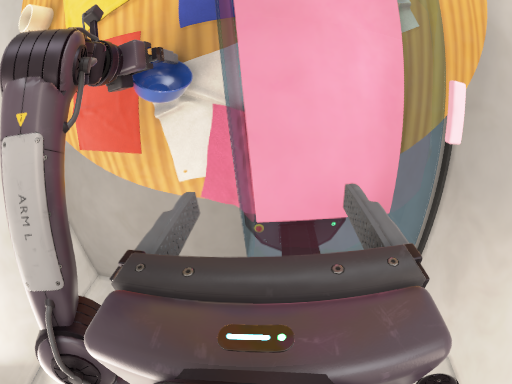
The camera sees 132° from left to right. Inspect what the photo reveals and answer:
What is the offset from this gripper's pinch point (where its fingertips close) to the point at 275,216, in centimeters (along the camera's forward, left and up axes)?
(32.2, -3.3, -4.8)

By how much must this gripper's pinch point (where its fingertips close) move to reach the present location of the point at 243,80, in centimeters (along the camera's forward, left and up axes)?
(20.0, 3.3, 20.5)

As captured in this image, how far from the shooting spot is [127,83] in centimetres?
28.3

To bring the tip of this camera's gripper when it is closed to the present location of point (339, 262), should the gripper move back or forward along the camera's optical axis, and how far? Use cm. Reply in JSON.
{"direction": "back", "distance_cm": 9.5}

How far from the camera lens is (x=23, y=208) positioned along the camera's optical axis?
0.11 m

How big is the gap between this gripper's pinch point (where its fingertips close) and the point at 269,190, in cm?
29.5

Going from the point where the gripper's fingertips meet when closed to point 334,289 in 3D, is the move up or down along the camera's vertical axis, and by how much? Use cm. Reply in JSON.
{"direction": "down", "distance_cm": 2.3}

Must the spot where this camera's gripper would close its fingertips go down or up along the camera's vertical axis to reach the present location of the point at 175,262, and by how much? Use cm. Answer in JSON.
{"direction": "down", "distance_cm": 2.1}

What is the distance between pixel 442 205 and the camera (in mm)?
1152

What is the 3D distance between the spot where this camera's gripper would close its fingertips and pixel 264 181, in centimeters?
28.8

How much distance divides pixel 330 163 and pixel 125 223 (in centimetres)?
159.5

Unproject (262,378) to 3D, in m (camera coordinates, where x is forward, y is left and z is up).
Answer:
(0.034, -0.001, -0.038)

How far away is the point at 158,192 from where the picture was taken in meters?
1.35

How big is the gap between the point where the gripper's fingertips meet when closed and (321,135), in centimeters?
28.5

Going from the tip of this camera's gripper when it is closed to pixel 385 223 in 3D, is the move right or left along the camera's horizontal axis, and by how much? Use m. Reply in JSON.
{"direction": "right", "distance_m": 0.058}

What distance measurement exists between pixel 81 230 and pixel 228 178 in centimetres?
195.0

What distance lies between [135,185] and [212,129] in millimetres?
1159

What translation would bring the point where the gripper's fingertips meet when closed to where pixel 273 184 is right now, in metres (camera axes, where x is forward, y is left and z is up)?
(0.288, -0.025, 0.021)

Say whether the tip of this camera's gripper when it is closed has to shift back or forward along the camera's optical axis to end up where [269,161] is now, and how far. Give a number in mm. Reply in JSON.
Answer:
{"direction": "forward", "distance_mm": 267}

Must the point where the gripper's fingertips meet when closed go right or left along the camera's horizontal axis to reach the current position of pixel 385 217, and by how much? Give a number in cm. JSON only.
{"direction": "right", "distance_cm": 6.2}
